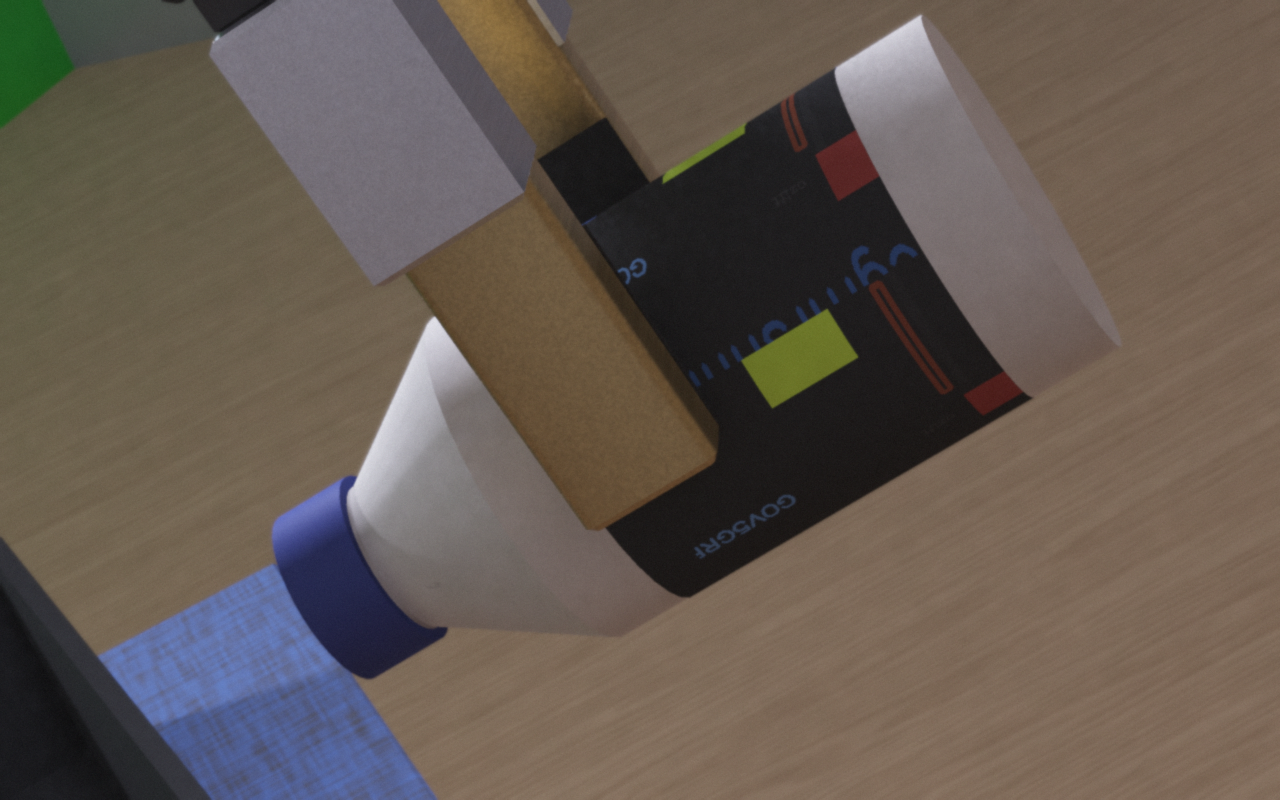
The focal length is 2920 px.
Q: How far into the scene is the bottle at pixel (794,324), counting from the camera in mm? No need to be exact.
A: approx. 420 millimetres
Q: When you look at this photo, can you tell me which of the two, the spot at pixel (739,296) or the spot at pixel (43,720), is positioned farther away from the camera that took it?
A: the spot at pixel (43,720)
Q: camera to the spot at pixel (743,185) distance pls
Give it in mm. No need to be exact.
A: approx. 427 millimetres
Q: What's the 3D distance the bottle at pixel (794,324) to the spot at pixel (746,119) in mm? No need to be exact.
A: approx. 3319 millimetres
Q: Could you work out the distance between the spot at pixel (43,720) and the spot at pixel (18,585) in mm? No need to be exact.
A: approx. 130 millimetres
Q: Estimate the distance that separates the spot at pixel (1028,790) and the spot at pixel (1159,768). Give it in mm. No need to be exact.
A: approx. 102 millimetres
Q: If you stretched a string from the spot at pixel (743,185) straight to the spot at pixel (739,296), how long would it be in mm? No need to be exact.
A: approx. 17 millimetres
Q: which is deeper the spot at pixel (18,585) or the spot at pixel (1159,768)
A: the spot at pixel (1159,768)
